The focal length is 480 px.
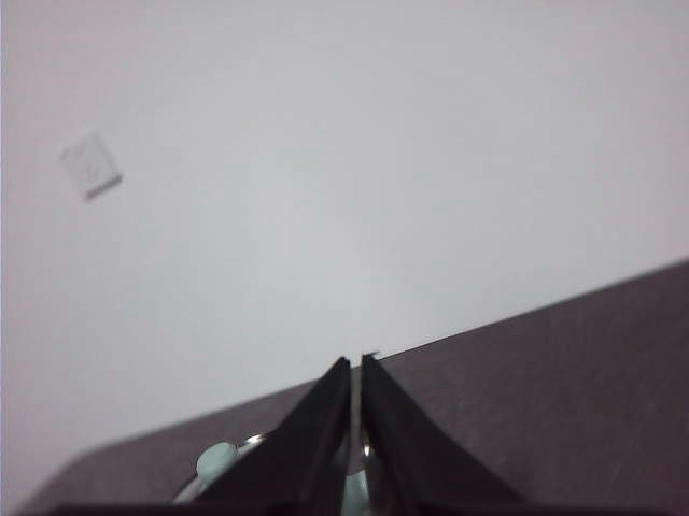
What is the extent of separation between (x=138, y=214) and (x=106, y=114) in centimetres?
16.9

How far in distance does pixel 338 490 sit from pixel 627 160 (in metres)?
0.713

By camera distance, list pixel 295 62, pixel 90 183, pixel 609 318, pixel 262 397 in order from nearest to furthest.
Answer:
pixel 609 318 → pixel 295 62 → pixel 90 183 → pixel 262 397

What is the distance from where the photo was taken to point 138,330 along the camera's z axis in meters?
0.902

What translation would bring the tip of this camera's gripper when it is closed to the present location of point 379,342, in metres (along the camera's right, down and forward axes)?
(0.045, 0.120, 0.717)

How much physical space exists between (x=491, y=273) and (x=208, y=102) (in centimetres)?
52.0

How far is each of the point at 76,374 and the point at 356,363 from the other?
0.556 metres

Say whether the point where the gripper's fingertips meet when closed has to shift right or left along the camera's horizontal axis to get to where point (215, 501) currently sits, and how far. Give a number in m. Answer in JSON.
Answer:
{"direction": "left", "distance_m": 0.020}

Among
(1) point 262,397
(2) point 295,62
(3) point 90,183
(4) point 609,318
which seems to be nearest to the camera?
(4) point 609,318

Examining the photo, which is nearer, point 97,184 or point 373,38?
point 373,38

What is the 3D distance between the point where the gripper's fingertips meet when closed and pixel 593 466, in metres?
0.421

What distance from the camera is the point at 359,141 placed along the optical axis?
2.428 feet

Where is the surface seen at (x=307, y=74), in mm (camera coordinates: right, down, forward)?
(-68, -272, 726)

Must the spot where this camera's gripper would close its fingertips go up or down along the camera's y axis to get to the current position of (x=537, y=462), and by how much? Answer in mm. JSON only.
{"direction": "down", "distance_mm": 173}

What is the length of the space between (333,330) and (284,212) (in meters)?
0.224

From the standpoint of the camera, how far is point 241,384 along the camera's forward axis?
909 mm

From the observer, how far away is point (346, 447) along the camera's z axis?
0.109 meters

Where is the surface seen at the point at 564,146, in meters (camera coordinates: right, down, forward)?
(0.298, -0.155, 0.688)

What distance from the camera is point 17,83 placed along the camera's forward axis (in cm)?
80.8

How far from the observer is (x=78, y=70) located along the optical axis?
0.786m

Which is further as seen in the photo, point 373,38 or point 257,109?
point 257,109

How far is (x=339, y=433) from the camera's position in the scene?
0.098 metres

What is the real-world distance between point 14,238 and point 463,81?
83.8 centimetres

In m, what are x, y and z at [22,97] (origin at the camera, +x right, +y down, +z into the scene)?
(-0.554, -0.267, 0.813)

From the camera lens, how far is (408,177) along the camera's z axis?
74.5 centimetres

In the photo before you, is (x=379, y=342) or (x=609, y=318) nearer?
(x=609, y=318)

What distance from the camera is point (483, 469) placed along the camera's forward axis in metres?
0.074
